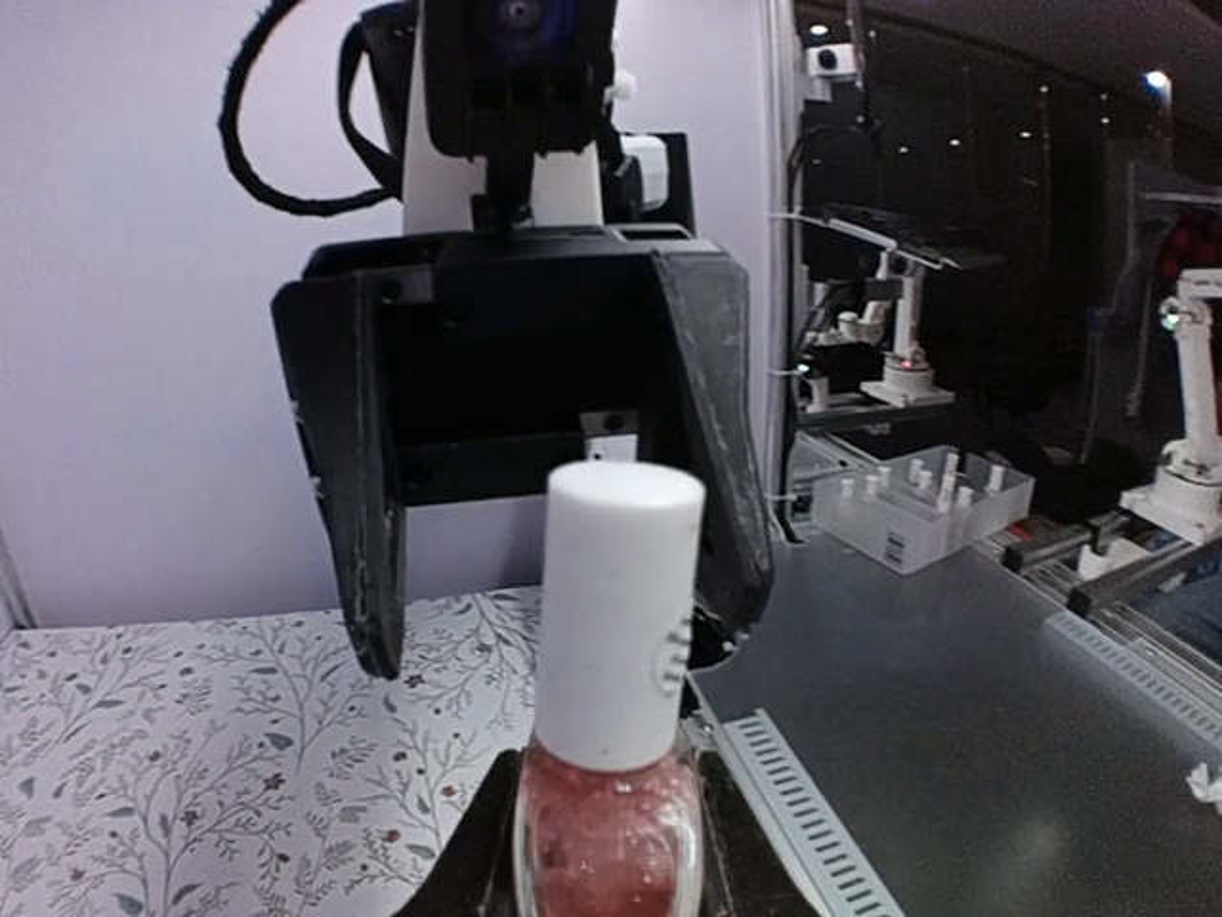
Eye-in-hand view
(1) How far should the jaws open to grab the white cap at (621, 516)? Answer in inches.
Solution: 0.6 in
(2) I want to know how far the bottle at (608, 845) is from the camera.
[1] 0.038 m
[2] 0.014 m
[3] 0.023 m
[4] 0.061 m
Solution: 4
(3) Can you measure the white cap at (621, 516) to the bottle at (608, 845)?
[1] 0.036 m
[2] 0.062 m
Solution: 1
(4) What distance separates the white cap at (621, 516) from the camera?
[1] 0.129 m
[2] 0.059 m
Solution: 2
